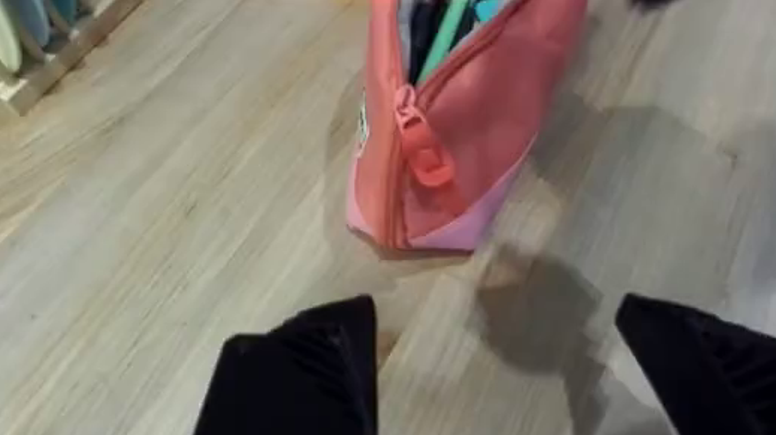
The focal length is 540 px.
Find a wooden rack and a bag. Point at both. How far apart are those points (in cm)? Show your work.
Wooden rack: at (21, 87), depth ≈ 35.0 cm
Bag: at (449, 129), depth ≈ 24.7 cm
Gap in the image plane ≈ 26.6 cm
Depth gap = 35.0 - 24.7 = 10.3 cm
Straight-line distance = sqrt(gap in the image plane^2 + depth gap^2) = sqrt(26.6^2 + 10.3^2) = 28.5 cm
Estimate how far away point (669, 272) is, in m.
0.295
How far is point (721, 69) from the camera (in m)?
0.359
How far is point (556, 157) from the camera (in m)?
0.331
